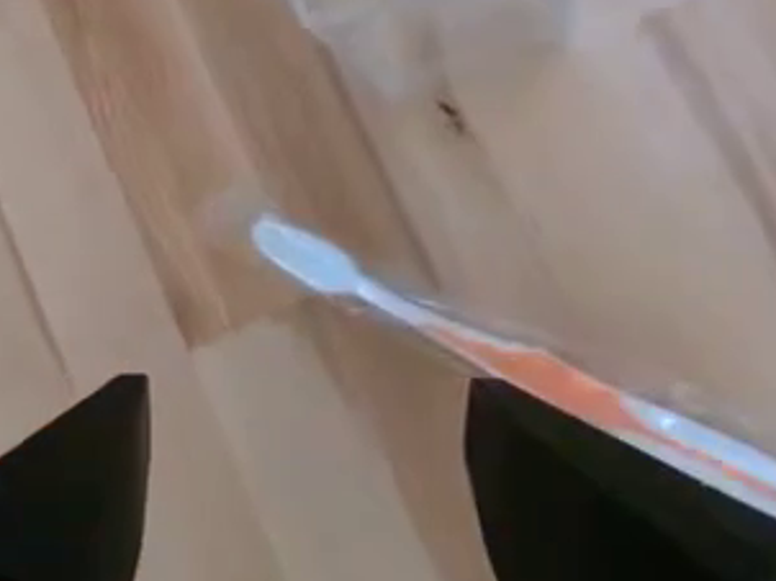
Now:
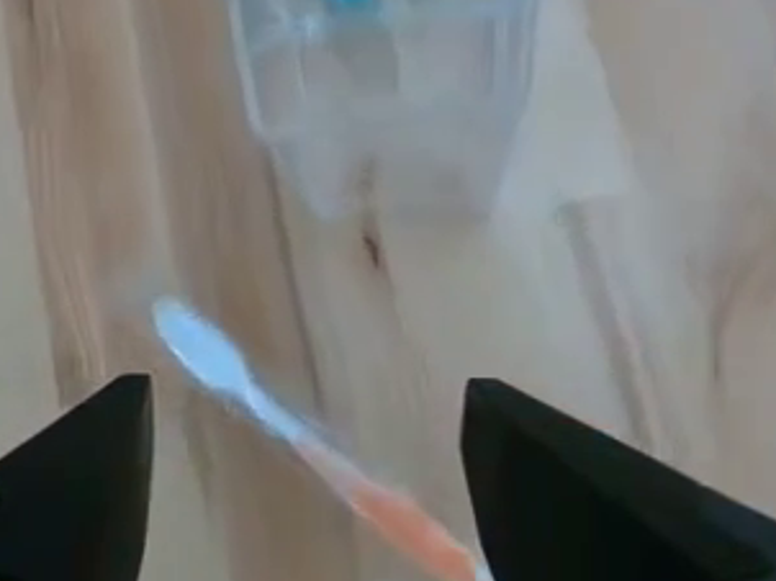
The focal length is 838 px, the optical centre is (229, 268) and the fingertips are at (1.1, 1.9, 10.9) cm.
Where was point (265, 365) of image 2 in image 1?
[372, 257]
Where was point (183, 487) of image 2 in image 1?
[315, 384]
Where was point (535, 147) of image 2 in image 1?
out of view
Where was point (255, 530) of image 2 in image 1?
[398, 415]
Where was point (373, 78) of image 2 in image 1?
out of view
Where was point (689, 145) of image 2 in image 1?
out of view
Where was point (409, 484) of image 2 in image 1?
[541, 338]
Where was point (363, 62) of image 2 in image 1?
out of view
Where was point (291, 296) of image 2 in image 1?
[381, 184]
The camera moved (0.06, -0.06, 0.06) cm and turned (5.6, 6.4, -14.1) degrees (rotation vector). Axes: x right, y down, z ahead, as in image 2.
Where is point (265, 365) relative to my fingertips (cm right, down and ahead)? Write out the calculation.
Match in image 1: (372, 257)
Lens distortion: small
With the camera's turn undone = (372, 257) rotated by (-5.6, -6.4, 14.1) degrees = (267, 362)
Disparity in y = 362 − 365 = -3 px, too small to triangulate
Depth ≈ 24.3 cm
Right of the camera = (x − centre x) × depth / focal length = (265 − 229) × 24.3 / 838 = 1.0 cm
Down from the camera = (y − centre y) × depth / focal length = (365 − 268) × 24.3 / 838 = 2.8 cm
Offset = (right, down, depth) − fingertips = (1.0, 2.8, 24.3) − (1.1, 1.9, 10.9) = (-0.1, 0.9, 13.4) cm
Would the fingertips close on that exact spot? no
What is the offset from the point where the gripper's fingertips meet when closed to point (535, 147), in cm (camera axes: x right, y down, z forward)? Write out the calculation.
Match in image 1: out of view, so can't triangulate
Depth ≈ 23.4 cm
Right of the camera = (x − centre x) × depth / focal length = (535 − 229) × 23.4 / 838 = 8.5 cm
Down from the camera = (y − centre y) × depth / focal length = (147 − 268) × 23.4 / 838 = -3.4 cm
Offset = (right, down, depth) − fingertips = (8.5, -3.4, 23.4) − (1.1, 1.9, 10.9) = (7.4, -5.3, 12.5) cm
Would the fingertips close on that exact spot? no
